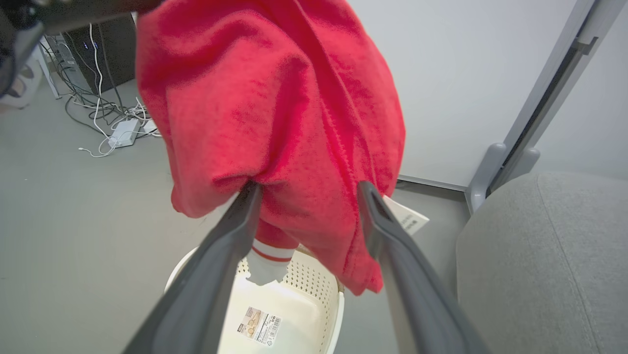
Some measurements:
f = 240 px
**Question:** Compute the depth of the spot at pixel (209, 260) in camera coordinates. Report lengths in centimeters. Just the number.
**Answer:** 6.6

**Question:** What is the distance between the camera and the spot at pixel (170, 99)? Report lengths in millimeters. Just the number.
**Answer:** 93

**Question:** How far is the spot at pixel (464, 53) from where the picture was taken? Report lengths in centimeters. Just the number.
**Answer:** 50.8

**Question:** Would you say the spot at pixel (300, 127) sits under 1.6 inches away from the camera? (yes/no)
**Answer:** no

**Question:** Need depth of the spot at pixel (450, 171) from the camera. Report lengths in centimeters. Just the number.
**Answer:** 70.1

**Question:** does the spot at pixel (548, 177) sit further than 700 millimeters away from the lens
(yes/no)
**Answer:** no

